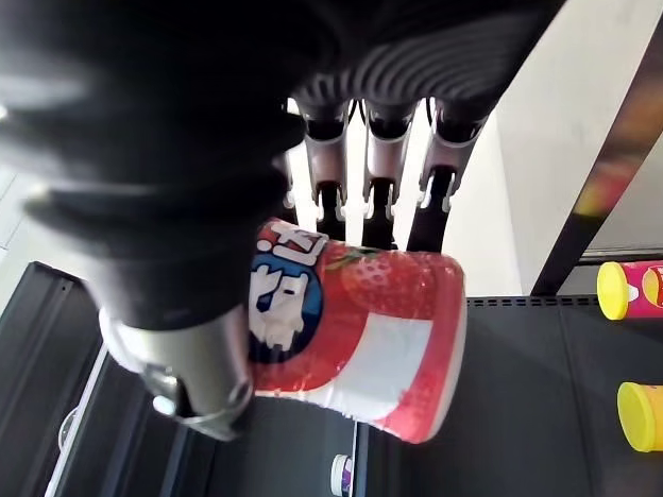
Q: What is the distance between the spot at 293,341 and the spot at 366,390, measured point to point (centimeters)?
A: Roughly 2.4 centimeters
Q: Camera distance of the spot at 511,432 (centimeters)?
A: Roughly 47.9 centimeters
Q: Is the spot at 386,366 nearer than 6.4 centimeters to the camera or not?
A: No
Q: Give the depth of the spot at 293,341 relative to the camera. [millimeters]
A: Roughly 89 millimeters
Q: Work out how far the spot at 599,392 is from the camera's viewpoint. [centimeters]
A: Roughly 47.7 centimeters
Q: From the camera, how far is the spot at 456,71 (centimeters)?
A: Roughly 7.5 centimeters
